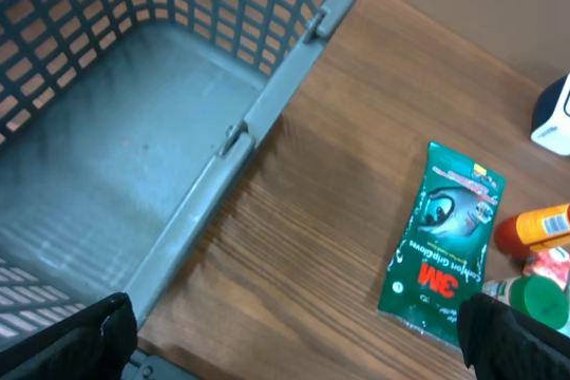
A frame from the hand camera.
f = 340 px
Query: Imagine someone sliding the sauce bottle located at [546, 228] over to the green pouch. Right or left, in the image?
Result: left
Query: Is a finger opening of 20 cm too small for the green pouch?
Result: no
